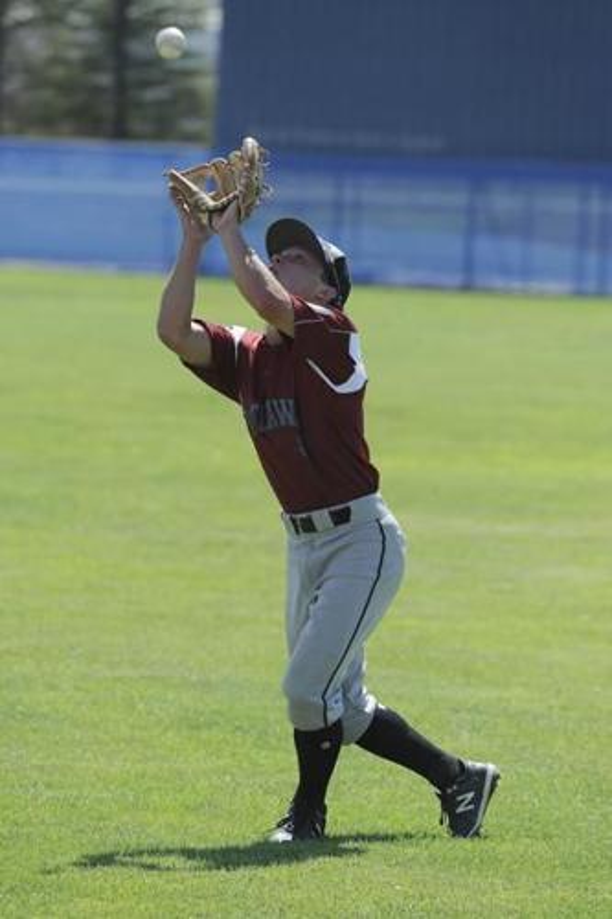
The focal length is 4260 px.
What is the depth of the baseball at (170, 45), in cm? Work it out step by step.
Opposite edges: (170, 26), (170, 60)
Actual span ≈ 15.5 cm
Apparent span = 60 - 26 = 34 px
Depth = focal length × actual span / apparent span = 4260 × 15.5 / 34 = 1942.1 cm
